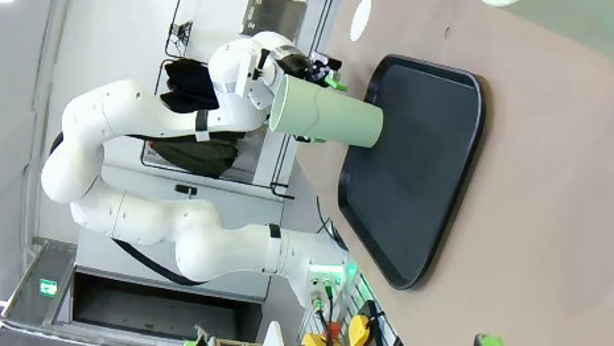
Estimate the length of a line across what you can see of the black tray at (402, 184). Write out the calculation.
Physical span ≈ 26.5 cm
Edges: (377, 262), (439, 66)
Apparent span = √((439 - 377)² + (262 - 66)²) = 206 px
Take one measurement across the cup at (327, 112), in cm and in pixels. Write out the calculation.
Physical span ≈ 7.4 cm
Edges: (321, 138), (334, 90)
Apparent span = √((334 - 321)² + (138 - 90)²) = 50 px
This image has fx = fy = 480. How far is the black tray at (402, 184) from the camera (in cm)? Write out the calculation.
Depth = focal length × physical span / apparent span = 480 × 26.5 / 206 = 61.7 cm
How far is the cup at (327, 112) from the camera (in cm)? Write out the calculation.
Depth = focal length × physical span / apparent span = 480 × 7.4 / 50 = 71.0 cm
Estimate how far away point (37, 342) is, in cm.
321.4
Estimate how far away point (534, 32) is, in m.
0.413
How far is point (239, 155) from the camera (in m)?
4.444
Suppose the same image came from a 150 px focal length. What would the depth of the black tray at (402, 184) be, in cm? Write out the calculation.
Depth = focal length × physical span / apparent span = 150 × 26.5 / 206 = 19.3 cm
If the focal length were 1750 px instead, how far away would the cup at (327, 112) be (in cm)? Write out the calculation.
Depth = focal length × physical span / apparent span = 1750 × 7.4 / 50 = 259.0 cm
